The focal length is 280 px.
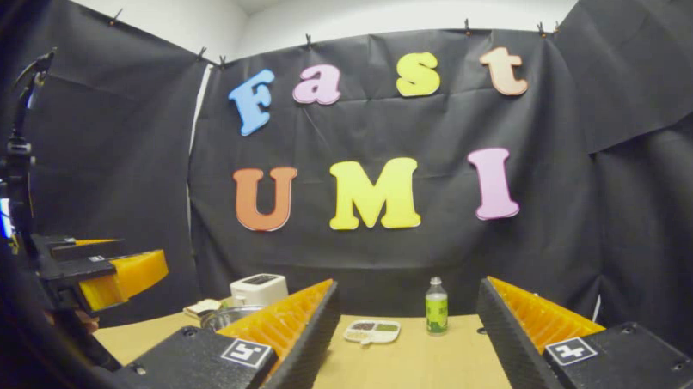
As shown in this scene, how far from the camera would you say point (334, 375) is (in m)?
0.51

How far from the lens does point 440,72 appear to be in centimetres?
109.4

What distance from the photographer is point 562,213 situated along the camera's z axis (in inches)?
30.64

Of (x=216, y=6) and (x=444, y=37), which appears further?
(x=216, y=6)

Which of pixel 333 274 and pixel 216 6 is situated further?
pixel 216 6

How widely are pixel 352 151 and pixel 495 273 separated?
2.604 ft

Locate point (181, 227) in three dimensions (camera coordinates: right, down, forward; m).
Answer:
(-0.771, 0.179, 1.104)

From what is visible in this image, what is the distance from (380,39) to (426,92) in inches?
17.88

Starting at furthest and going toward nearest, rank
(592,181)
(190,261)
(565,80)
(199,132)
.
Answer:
(199,132) → (190,261) → (565,80) → (592,181)

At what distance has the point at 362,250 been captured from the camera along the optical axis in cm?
103.6

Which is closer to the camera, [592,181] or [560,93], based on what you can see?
[592,181]

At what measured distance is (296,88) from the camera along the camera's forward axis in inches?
47.54

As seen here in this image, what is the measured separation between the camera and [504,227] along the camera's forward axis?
0.87m

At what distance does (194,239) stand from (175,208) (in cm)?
19.9

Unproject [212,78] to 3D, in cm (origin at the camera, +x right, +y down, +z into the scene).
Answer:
(-84.1, -74.5, 137.7)

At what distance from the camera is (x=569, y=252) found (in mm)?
741

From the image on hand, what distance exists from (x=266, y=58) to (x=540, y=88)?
4.587 feet

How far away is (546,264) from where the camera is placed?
78.0cm

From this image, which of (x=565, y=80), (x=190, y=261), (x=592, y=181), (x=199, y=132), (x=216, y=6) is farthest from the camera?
(x=216, y=6)

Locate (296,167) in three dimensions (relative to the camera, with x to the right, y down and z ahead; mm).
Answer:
(-218, -125, 1163)

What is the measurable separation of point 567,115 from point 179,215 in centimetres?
176.4

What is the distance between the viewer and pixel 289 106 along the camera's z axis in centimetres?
121.1

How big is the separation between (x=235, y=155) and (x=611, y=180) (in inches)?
61.79
